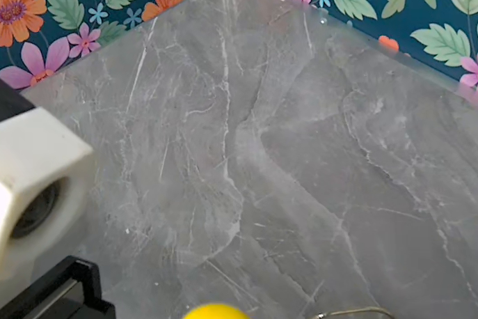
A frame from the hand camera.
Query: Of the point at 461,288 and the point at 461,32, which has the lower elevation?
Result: The point at 461,288
